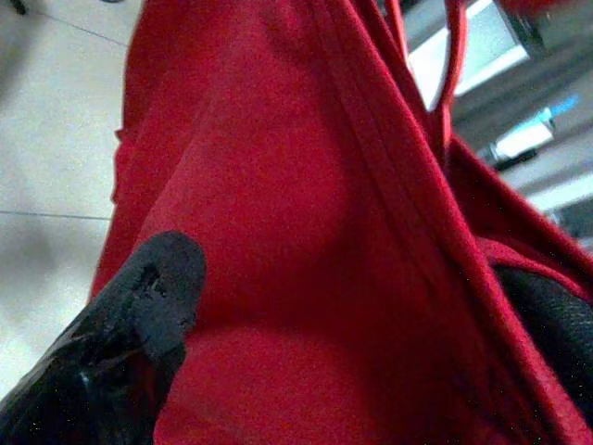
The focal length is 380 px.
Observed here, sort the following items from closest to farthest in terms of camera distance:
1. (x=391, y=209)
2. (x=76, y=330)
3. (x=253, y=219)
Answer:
(x=76, y=330), (x=391, y=209), (x=253, y=219)

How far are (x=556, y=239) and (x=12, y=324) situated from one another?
878mm

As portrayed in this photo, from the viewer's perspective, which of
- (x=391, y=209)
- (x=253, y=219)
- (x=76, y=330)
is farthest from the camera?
(x=253, y=219)

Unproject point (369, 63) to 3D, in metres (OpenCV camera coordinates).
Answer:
(0.017, -0.036, 0.085)

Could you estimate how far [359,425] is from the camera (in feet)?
0.303

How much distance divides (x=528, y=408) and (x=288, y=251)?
0.068 meters

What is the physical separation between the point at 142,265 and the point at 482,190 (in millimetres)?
75

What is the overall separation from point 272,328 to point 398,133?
0.227 feet

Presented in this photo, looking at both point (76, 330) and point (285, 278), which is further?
point (285, 278)

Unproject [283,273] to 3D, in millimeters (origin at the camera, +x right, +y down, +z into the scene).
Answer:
(-4, 17, 113)

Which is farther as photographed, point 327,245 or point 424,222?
point 327,245

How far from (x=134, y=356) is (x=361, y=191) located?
6.3 centimetres

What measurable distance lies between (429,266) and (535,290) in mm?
19

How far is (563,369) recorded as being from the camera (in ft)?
0.193

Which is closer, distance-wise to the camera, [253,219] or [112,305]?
[112,305]

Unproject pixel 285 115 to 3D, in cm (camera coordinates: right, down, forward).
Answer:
(-0.3, -3.2, 11.7)

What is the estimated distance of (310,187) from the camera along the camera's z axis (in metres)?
0.108

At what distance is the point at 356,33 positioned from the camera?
0.089m

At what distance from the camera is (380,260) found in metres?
0.091

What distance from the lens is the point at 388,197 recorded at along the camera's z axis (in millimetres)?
86

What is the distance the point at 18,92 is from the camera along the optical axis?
33.25 inches

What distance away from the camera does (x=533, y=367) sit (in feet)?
0.199

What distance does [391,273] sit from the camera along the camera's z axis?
0.290 ft
